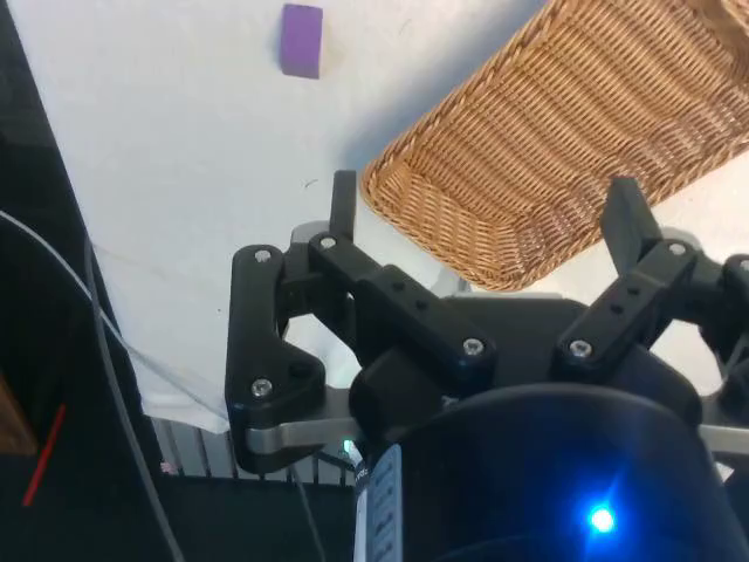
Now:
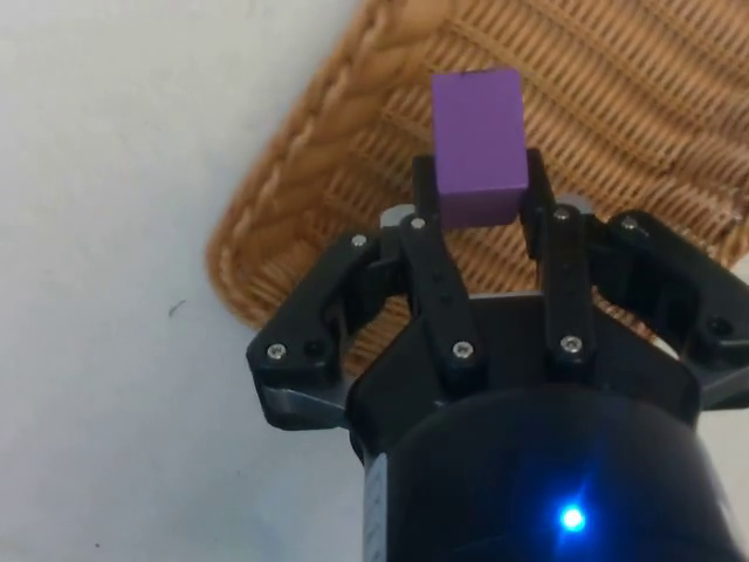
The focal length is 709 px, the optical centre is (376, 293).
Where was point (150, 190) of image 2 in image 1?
[315, 117]
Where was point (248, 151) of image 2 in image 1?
[382, 105]
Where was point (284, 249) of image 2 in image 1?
[397, 170]
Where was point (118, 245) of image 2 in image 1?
[286, 144]
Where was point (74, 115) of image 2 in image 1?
[280, 69]
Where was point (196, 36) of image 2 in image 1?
[369, 40]
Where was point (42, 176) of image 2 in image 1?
[249, 99]
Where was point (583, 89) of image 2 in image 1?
[584, 107]
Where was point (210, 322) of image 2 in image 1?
[329, 195]
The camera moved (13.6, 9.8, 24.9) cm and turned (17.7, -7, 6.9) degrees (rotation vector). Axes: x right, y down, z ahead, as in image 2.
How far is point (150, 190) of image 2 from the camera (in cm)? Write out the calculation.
Same point in image 1: (315, 117)
Lens distortion: small
With the camera's turn undone = (315, 117) rotated by (-17.7, 7, -6.9) degrees = (396, 343)
Shift in x = 396 - 150 = 246 px
Pixels from centre = 396 - 376 = 20 px
Depth = (focal length * move right - pixels from centre * move ahead) / shift = (709 * 13.6 - 20 * 24.9) / 246 = (9642.4 - 498) / 246 = 9144.4 / 246 = 37.2 cm
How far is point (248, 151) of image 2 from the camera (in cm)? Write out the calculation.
Same point in image 1: (382, 105)
Lens distortion: small
With the camera's turn undone = (382, 105) rotated by (-17.7, 7, -6.9) degrees = (459, 323)
Shift in x = 459 - 248 = 211 px
Pixels from centre = 459 - 376 = 83 px
Depth = (focal length * move right - pixels from centre * move ahead) / shift = (709 * 13.6 - 83 * 24.9) / 211 = (9642.4 - 2066.7) / 211 = 7575.7 / 211 = 35.9 cm
